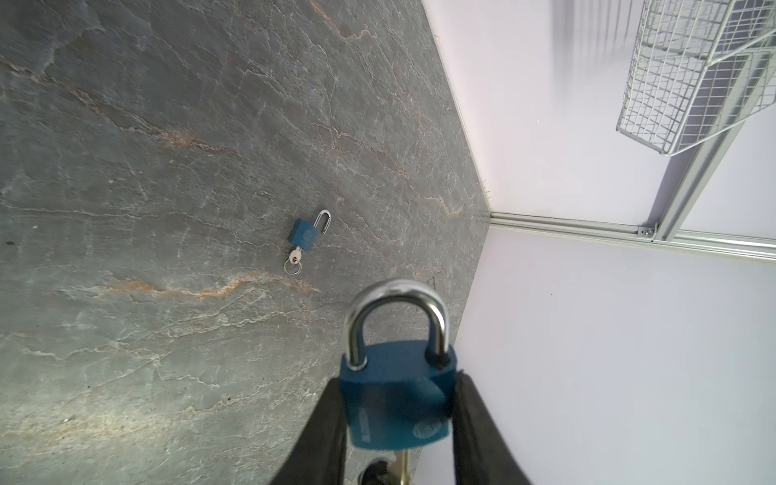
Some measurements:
### Quick check: the padlock at [397, 378] wider than 7 centimetres?
No

### what is distance of the padlock at [397, 378] to the camera
No need to be exact. Tell me briefly.
8 centimetres or so.

### Say the depth of the silver shackle at [392, 290]. No need to be exact. Answer in a sentence.
Its depth is about 8 centimetres.

